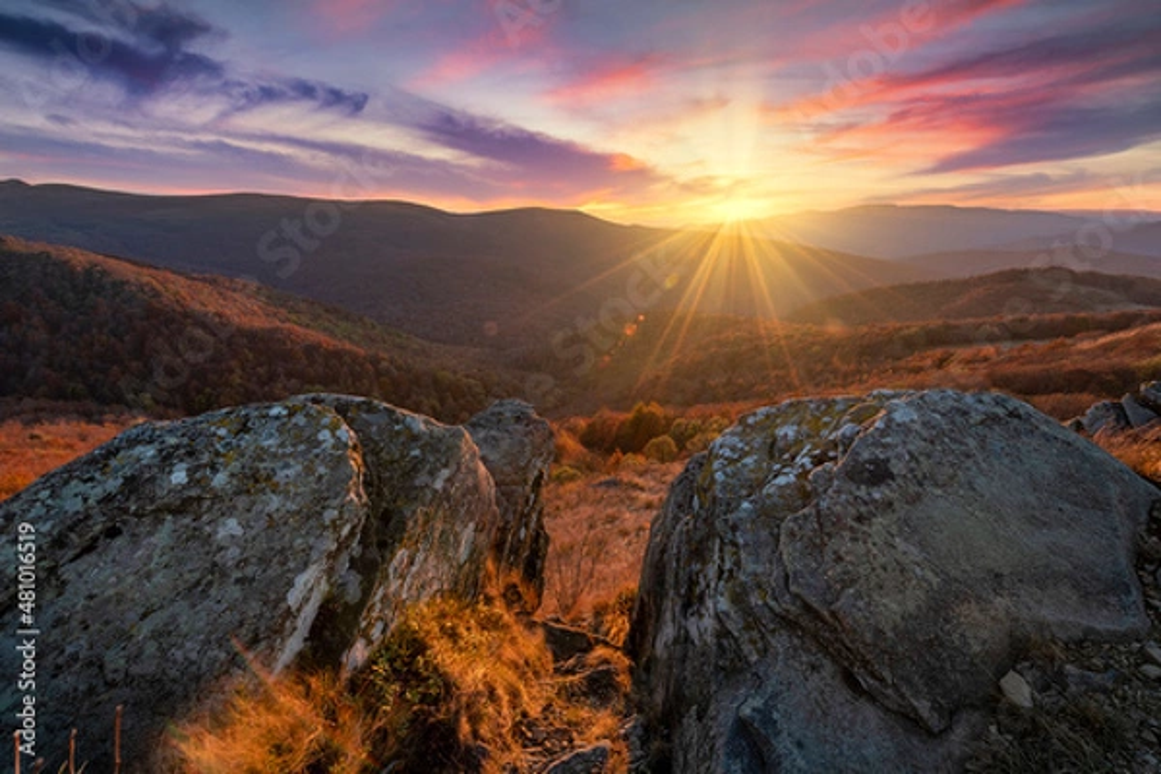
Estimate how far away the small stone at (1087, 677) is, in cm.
316.9
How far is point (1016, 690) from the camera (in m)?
3.252
